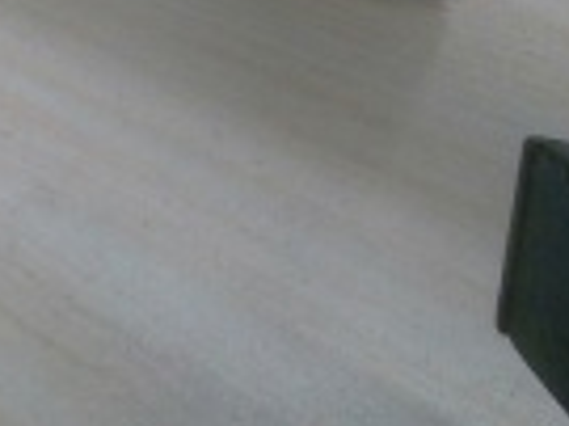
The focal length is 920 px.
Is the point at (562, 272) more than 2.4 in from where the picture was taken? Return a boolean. True
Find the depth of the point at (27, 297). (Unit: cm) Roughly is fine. Close to 14 cm.
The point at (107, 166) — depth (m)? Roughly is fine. About 0.15 m from the camera.
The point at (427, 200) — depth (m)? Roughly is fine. The depth is 0.15 m.
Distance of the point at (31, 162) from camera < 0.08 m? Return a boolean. False
